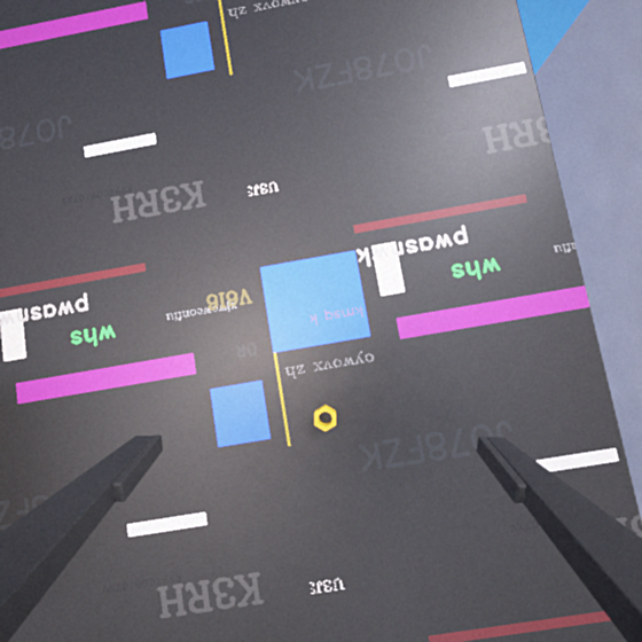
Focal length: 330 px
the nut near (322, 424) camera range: 15.2 cm
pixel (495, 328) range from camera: 15.5 cm
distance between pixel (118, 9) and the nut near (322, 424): 24.3 cm
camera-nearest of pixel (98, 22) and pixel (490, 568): Pixel (490, 568)
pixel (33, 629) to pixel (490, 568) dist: 21.3 cm
